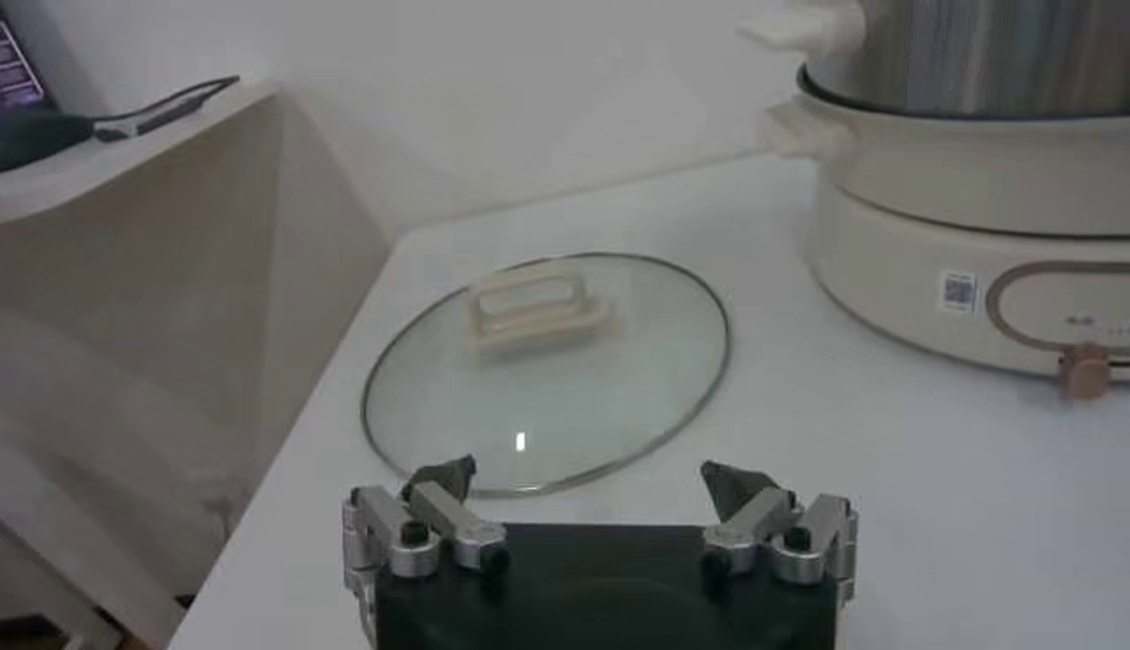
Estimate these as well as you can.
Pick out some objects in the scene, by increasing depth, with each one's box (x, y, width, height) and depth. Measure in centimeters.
1. stainless steel pot: [747, 0, 383, 118]; 25.9 cm
2. white electric cooker: [743, 0, 387, 397]; 27.2 cm
3. glass pot lid: [362, 253, 369, 243]; 42.1 cm

